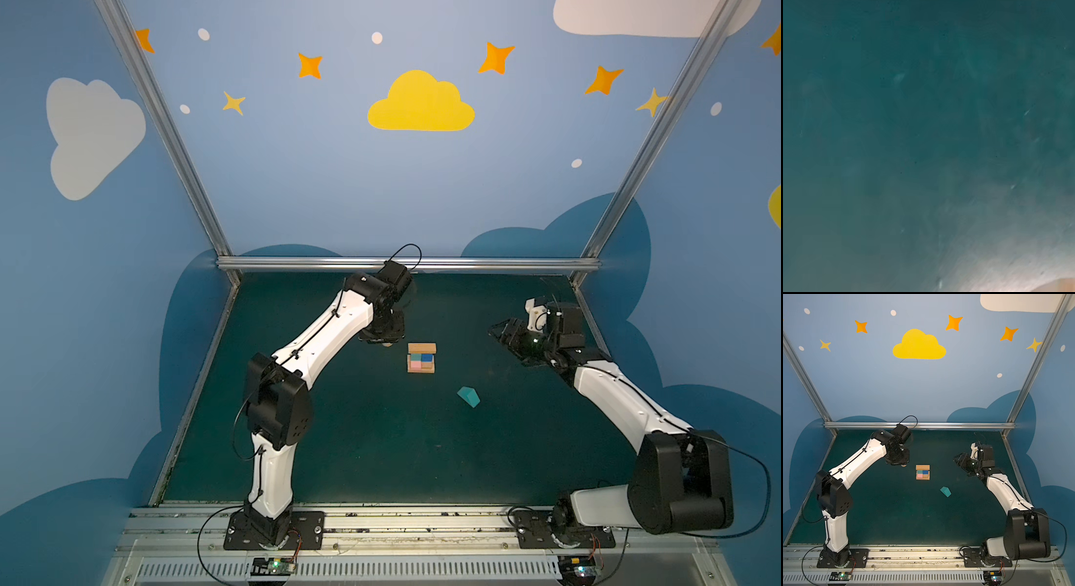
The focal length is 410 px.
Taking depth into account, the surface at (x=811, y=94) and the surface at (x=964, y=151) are 81mm apart.
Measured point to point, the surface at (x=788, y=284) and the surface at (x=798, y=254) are 18mm apart.
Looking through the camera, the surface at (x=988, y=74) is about 218mm away.
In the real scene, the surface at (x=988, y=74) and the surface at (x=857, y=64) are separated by 66mm, point to point.
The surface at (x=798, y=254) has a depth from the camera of 256mm.
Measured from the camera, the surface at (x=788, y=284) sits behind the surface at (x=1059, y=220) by 41mm.
